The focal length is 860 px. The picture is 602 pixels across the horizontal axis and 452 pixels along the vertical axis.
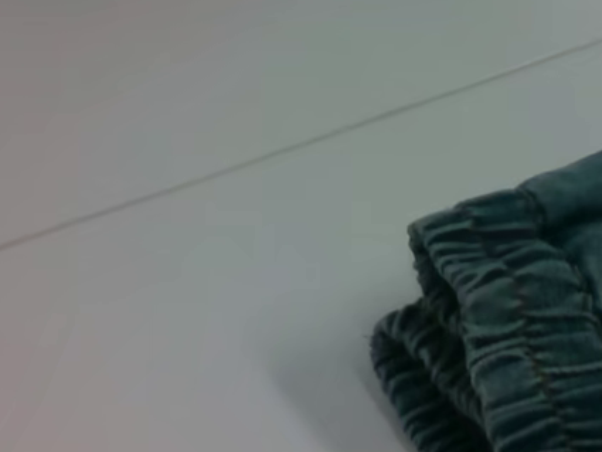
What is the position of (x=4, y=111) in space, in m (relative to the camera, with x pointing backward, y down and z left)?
(-0.485, -0.063, 0.162)

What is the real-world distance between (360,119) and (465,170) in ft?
0.236

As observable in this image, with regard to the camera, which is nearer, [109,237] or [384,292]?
[384,292]

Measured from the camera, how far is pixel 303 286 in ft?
1.032

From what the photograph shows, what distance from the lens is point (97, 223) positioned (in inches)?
14.65

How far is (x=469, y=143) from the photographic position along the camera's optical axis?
1.259 ft

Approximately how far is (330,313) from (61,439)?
0.311ft

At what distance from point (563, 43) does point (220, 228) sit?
0.741 feet

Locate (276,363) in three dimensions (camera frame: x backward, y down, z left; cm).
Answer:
(-28.4, 4.5, 0.8)

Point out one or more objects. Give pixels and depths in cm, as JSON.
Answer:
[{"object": "waistband", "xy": [523, 388], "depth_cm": 22.9}]

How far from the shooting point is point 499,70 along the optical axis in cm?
44.2

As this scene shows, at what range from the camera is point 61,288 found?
337mm

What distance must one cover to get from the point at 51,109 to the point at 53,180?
83 millimetres

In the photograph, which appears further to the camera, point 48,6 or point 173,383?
point 48,6

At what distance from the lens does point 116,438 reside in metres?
0.268

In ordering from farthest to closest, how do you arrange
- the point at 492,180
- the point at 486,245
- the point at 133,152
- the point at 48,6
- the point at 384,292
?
the point at 48,6
the point at 133,152
the point at 492,180
the point at 384,292
the point at 486,245

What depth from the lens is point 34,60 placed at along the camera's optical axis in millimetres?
545

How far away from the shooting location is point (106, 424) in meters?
0.273
